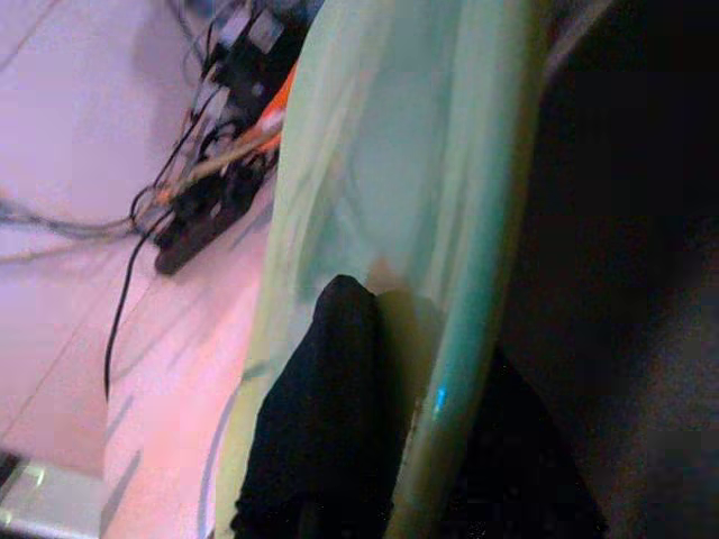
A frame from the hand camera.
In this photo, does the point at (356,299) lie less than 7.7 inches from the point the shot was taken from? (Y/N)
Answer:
Y.
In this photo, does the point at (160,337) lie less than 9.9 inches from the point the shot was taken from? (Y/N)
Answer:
N.
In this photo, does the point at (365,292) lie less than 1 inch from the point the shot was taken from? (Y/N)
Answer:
N.
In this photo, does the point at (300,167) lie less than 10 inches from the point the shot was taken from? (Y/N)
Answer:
Y.
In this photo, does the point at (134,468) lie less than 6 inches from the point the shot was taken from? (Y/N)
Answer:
N.
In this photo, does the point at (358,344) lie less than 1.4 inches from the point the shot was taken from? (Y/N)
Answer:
N.
